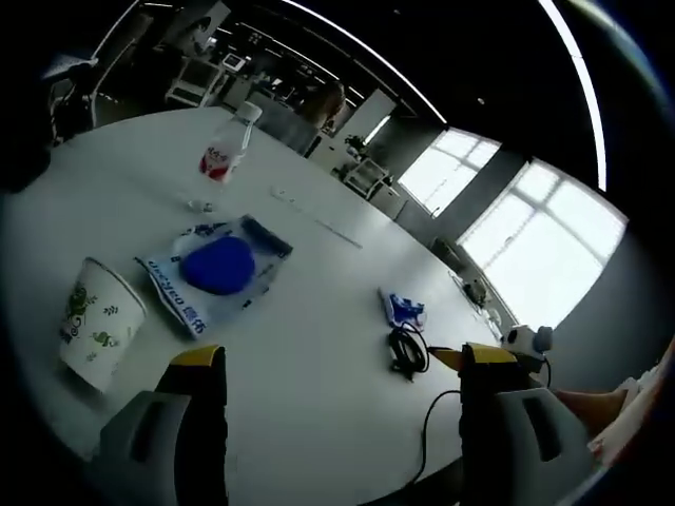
Question: Could you estimate how far the spot at pixel (321, 427) is from the camera? I need it in meters. No need to be exact.
Answer: ~0.2 m

Question: the spot at pixel (499, 209) further from lens than the spot at pixel (458, 206)
Write 1 for yes and 0 for no.
Answer: 0

Question: Measure the spot at pixel (424, 401) to the spot at pixel (474, 252), straight line. I need it in meters. No need to be exact.
Answer: ~2.7 m

Question: For the spot at pixel (474, 252) and the spot at pixel (341, 280), how much farther from the camera is the first? I need it in meters. No need to be exact.
Answer: ~2.1 m

Question: Which has the lower depth value, the spot at pixel (424, 401) or the spot at pixel (476, 191)?
Answer: the spot at pixel (424, 401)

